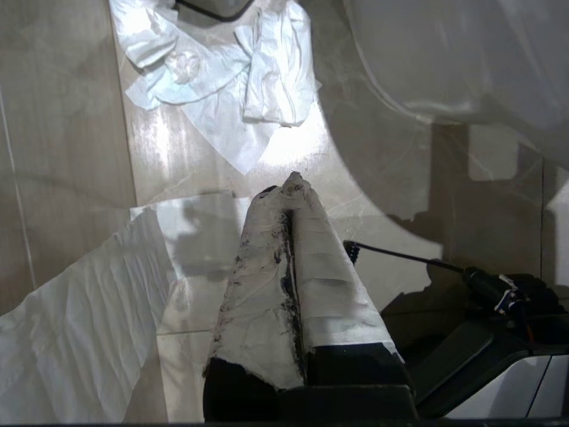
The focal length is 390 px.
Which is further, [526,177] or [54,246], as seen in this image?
[526,177]

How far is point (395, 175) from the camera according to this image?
60.6 cm

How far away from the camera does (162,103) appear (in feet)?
1.85

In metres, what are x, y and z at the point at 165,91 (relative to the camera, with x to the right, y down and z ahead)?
(-0.177, -0.181, 0.557)

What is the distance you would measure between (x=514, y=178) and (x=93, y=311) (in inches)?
24.47

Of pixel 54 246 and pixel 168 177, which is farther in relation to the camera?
pixel 168 177

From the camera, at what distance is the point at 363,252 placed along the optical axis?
2.037 feet

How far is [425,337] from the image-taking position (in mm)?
650

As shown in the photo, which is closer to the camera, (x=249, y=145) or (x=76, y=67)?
(x=76, y=67)

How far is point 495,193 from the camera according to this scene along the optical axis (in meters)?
0.62

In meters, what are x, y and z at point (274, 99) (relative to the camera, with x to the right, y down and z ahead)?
(-0.015, -0.157, 0.534)

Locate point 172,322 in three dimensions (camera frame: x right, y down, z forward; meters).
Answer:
(-0.186, 0.180, 0.618)

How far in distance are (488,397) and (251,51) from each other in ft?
1.61

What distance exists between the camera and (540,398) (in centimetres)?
38.0

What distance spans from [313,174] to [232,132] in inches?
5.50

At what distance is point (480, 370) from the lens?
385 mm

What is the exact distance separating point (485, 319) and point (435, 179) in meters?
0.24

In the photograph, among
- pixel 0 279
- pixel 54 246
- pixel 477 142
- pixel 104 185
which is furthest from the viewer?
pixel 477 142

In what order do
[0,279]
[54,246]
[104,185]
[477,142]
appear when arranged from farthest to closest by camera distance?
1. [477,142]
2. [104,185]
3. [54,246]
4. [0,279]

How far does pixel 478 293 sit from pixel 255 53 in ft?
1.36

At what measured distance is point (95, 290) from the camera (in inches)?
9.26

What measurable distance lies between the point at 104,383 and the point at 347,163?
46.7 centimetres

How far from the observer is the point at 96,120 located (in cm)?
46.1
